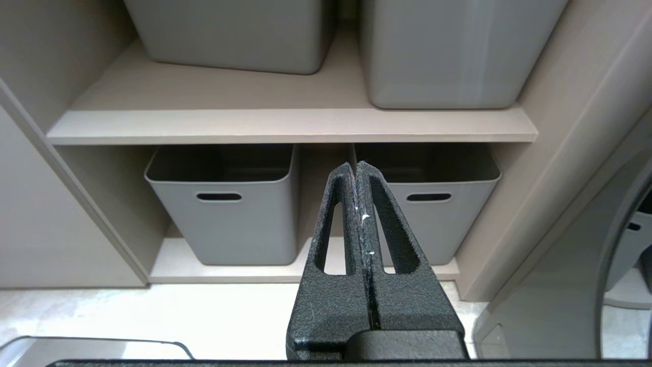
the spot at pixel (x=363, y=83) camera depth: 57.8 cm
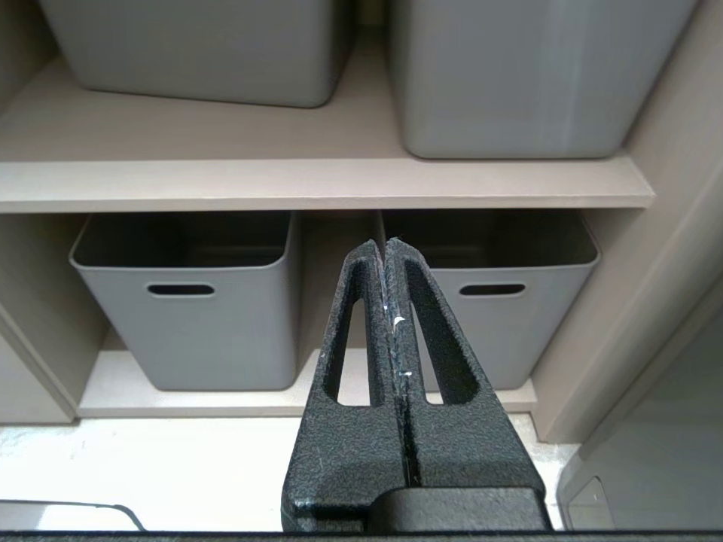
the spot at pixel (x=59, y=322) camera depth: 67.5 cm
